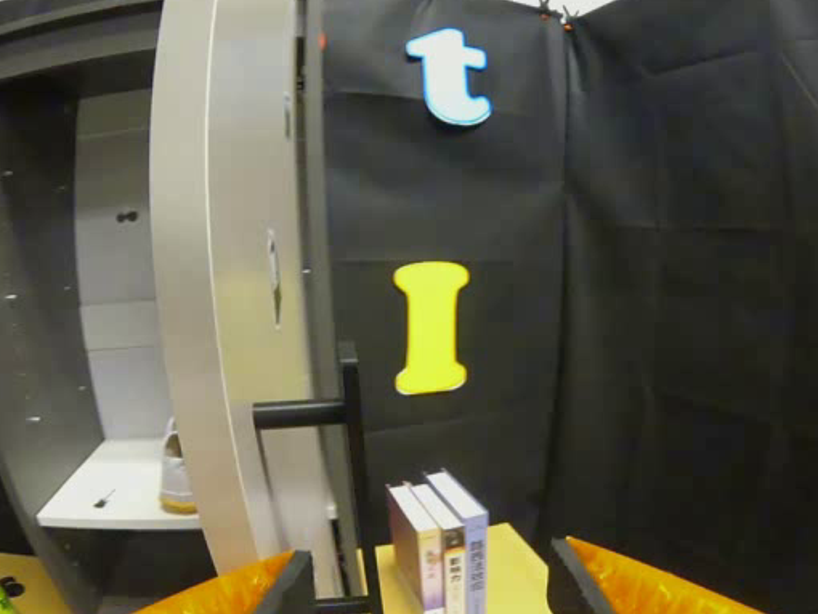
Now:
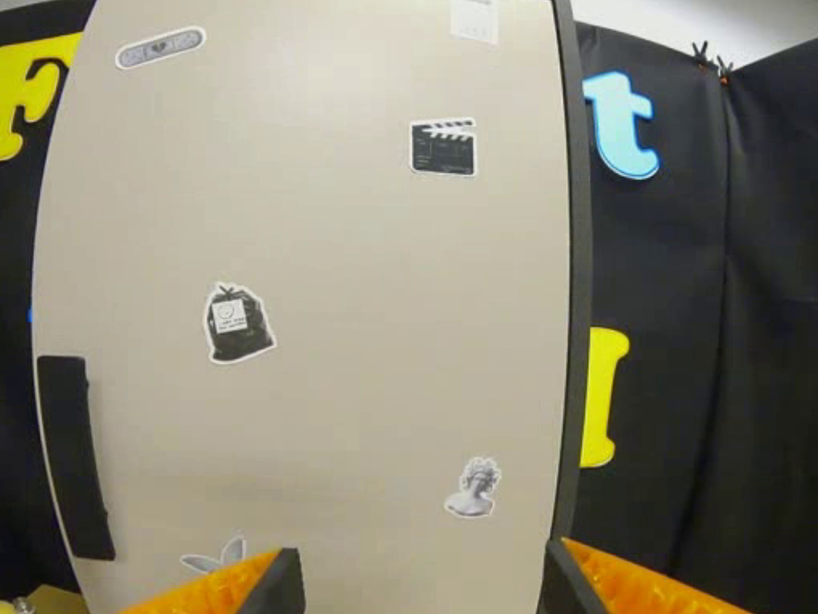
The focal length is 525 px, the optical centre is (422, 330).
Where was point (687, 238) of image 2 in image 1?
[522, 177]
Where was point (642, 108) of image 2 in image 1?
[475, 59]
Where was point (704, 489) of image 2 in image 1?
[564, 407]
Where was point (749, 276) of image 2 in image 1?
[587, 208]
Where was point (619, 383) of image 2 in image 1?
[462, 312]
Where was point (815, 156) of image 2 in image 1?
[647, 93]
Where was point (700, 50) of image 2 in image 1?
[543, 1]
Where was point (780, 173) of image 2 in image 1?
[614, 111]
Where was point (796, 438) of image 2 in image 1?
[640, 357]
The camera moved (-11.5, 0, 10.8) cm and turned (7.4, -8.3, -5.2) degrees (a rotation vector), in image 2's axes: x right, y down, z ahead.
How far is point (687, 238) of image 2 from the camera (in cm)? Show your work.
Match in image 1: (522, 177)
Lens distortion: too large to triangulate
Depth: about 82.1 cm
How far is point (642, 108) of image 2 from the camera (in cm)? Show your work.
Match in image 1: (475, 59)
Lens distortion: too large to triangulate
Depth: about 79.4 cm
